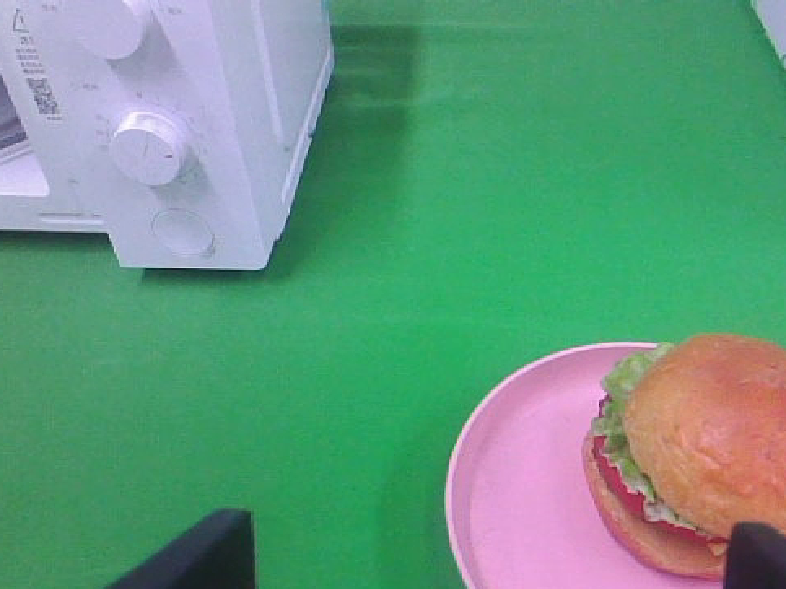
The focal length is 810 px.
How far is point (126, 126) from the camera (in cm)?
43.6
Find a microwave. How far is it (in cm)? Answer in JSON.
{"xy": [148, 122], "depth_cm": 43.8}
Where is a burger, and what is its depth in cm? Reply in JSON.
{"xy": [716, 431], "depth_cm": 33.1}
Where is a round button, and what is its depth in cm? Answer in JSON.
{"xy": [181, 228], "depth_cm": 49.8}
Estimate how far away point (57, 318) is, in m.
0.506
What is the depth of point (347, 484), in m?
0.422
